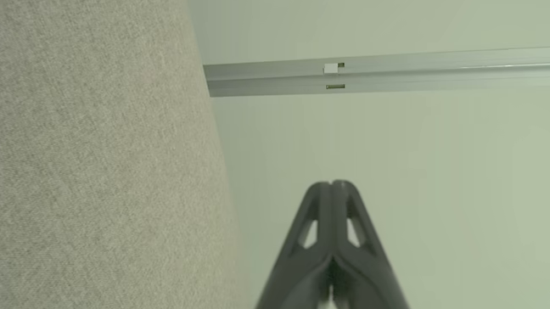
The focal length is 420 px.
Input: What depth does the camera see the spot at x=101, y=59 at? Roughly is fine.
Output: Approximately 0.25 m.
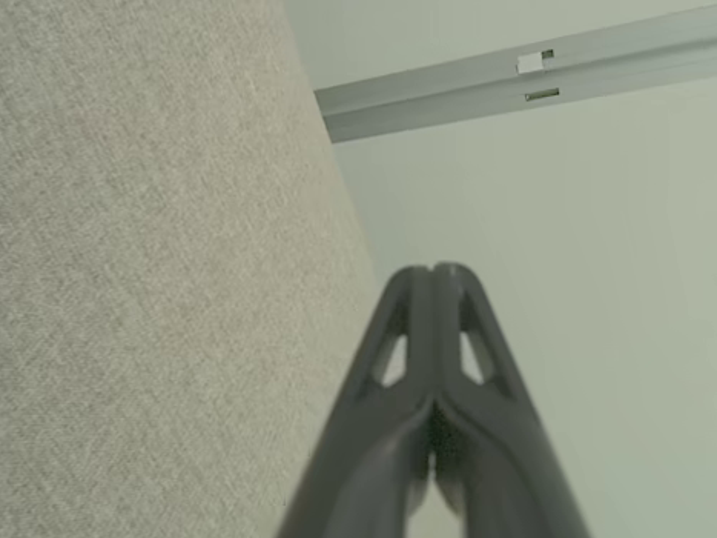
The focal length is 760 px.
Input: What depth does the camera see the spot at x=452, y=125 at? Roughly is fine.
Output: Approximately 0.80 m.
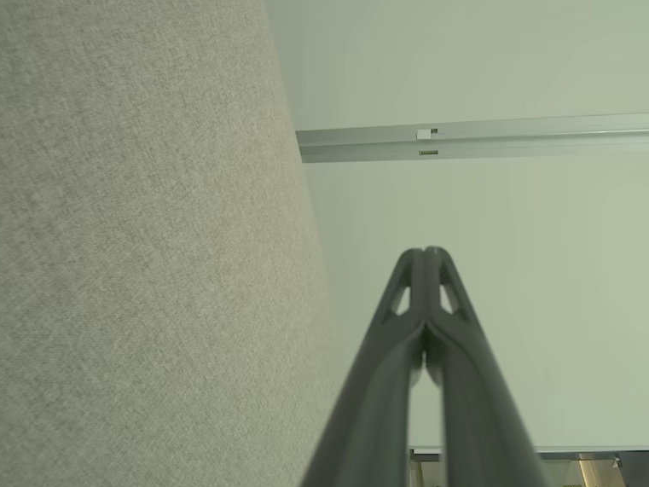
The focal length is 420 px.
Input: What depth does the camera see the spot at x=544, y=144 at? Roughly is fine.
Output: Approximately 0.67 m.
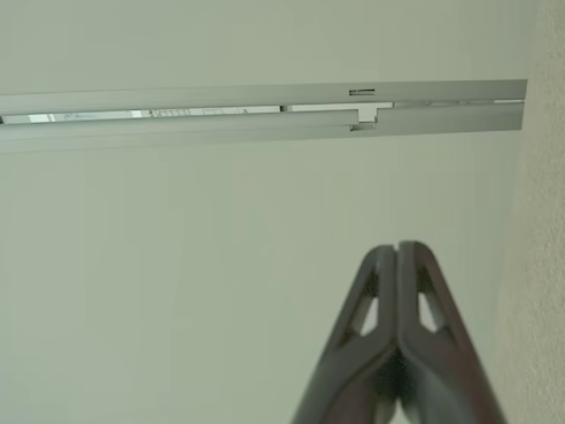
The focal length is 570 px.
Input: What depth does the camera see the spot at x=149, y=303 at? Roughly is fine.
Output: Approximately 0.75 m.
